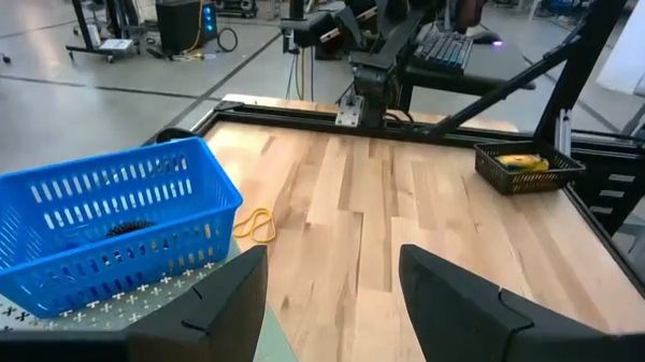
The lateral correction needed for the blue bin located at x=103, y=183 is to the left.
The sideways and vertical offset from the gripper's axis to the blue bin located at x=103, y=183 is 17.5 cm left and 3.1 cm down.
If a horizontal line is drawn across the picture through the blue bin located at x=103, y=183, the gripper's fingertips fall below it.
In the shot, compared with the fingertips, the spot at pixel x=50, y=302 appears lower.
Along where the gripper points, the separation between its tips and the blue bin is 17.3 cm.
